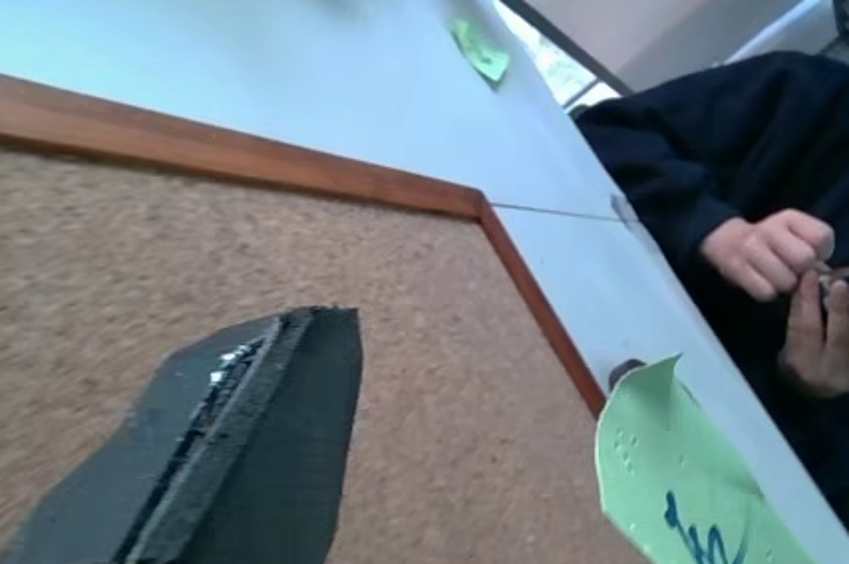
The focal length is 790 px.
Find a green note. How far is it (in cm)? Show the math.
Pixel: (486, 58)
Edge pixels: (452, 22), (504, 74)
Apparent size = √((504 − 452)² + (74 − 22)²) = 74 px
True size ≈ 5.3 cm
Distance from the camera = focal length × true size ÷ apparent size = 790 × 5.3 ÷ 74 = 56.6 cm
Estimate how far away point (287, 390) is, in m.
0.075
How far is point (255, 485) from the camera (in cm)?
6.7
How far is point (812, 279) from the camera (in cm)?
68.1
